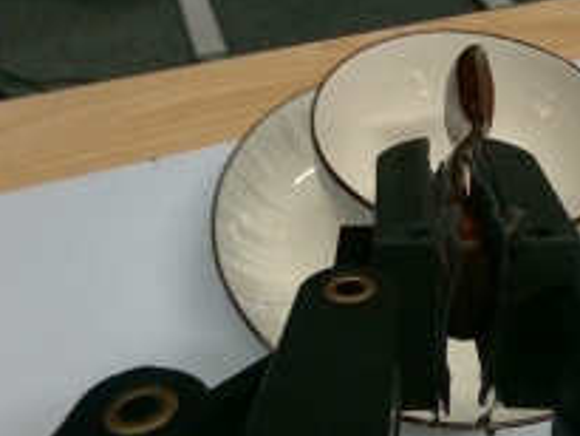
what is distance between the white saucer @ (x=264, y=219) and point (x=128, y=24)
I need it in centimeters. Reply in plain English.
Roughly 137.5 cm in a straight line.

Please report the distance between the lens and the white saucer @ (x=264, y=219). I need it in centimeters. Reply in plain English.
Looks like 25.8 cm.

From the viewpoint of this shot, is the white bowl @ (x=544, y=109) under 40 cm away?
Yes.

Could you estimate how far point (x=335, y=230) is from the camera (centimeters)? Reply in plain English.
Close to 26.2 cm.

What's the spatial distance between point (x=278, y=310) and the white bowl @ (x=544, y=109) (centimeters)? Reply in plain English.
roughly 13.1 cm

Tell me which of point (x=128, y=24) and point (x=408, y=213) is more distant from the lens. Reply in plain English.
The farther one is point (x=128, y=24).

